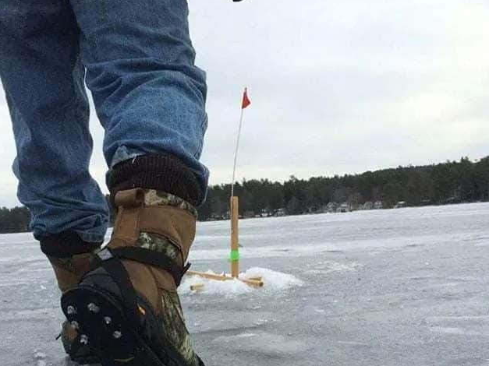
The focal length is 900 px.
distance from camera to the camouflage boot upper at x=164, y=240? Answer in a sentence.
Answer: Relative to the camera, the camouflage boot upper at x=164, y=240 sits at a depth of 1.42 meters.
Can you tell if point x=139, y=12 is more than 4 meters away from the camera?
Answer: no
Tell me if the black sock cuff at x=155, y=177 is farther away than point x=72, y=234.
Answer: no
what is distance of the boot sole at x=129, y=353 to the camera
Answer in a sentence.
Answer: The depth at the boot sole at x=129, y=353 is 1.33 meters.
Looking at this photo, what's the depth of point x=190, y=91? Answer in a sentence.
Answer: The distance from the camera to point x=190, y=91 is 1.55 meters.
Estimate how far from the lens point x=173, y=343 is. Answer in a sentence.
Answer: From the lens, point x=173, y=343 is about 1.38 meters away.
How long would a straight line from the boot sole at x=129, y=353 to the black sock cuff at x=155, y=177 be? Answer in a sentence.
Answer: The estimated distance from the black sock cuff at x=155, y=177 to the boot sole at x=129, y=353 is 0.28 meters.
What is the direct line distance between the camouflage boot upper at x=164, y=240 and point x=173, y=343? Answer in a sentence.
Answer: Taking depth into account, the camouflage boot upper at x=164, y=240 and point x=173, y=343 are 0.16 meters apart.
